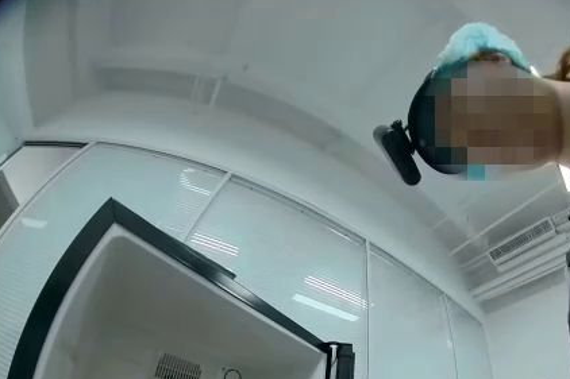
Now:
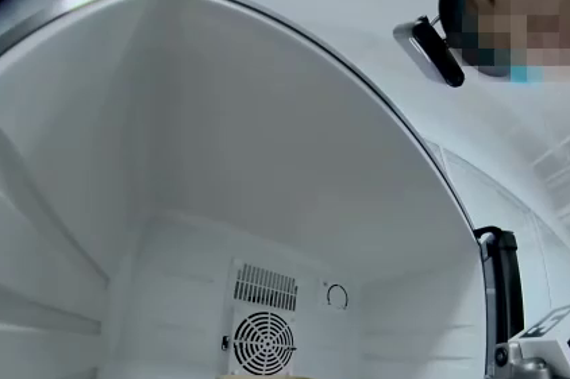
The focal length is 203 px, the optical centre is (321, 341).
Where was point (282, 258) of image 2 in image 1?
[192, 350]
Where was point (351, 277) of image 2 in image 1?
[244, 365]
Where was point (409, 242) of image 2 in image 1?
[271, 352]
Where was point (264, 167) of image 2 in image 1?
[173, 315]
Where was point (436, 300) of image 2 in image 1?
out of view
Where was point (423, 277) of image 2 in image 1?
[287, 372]
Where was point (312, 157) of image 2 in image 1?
[198, 316]
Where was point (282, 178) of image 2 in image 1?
[184, 320]
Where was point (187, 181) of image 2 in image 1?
[132, 307]
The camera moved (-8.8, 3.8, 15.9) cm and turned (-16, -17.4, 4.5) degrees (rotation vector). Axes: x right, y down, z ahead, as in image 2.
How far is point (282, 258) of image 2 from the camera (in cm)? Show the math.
In image 1: (192, 350)
Lens distortion: too large to triangulate
Depth ≈ 27.5 cm
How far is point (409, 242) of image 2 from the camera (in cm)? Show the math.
In image 1: (271, 352)
Lens distortion: too large to triangulate
Depth ≈ 22.3 cm
